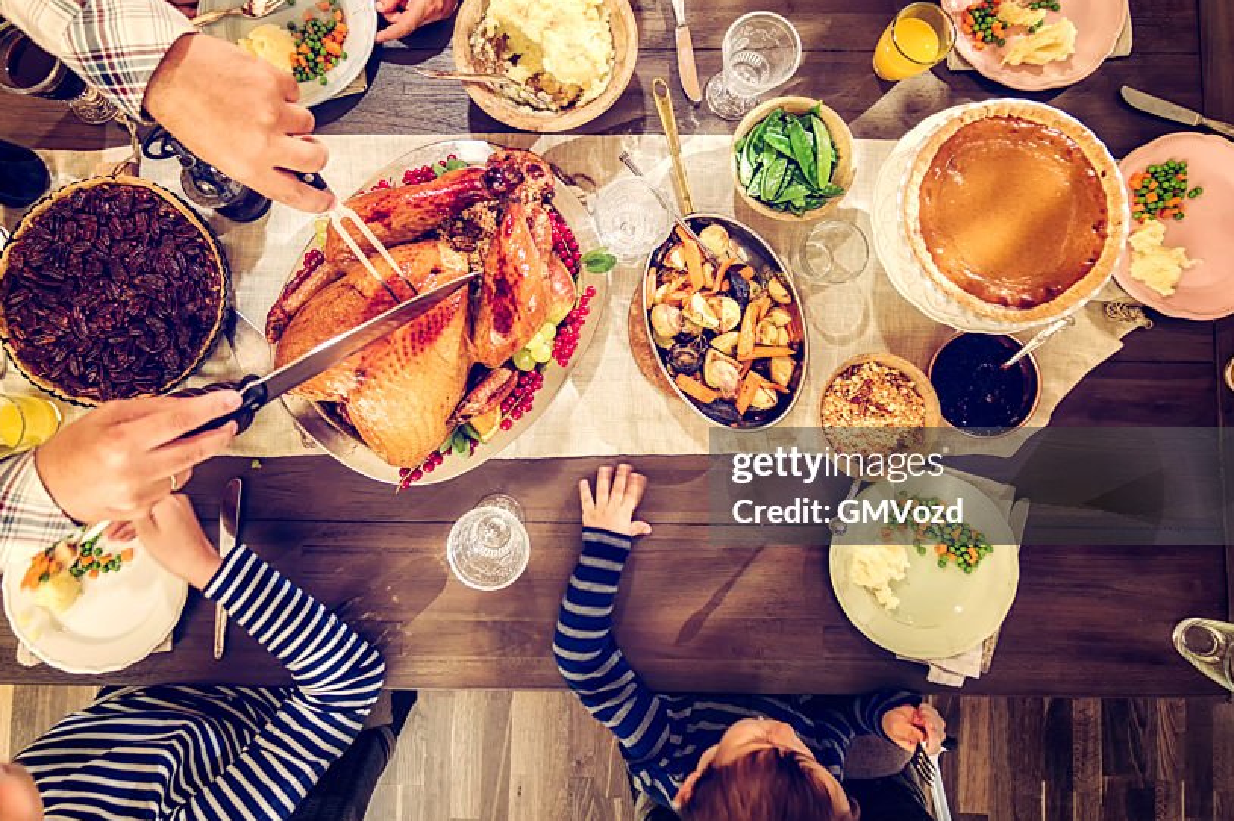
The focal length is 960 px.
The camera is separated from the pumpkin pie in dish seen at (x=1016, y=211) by 4 feet.
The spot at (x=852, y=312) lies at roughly 4 feet from the camera.
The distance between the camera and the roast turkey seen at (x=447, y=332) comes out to 4 feet.
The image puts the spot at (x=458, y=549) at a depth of 4 feet.
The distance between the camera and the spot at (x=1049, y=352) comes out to 4 feet.
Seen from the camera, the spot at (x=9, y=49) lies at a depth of 4 feet.
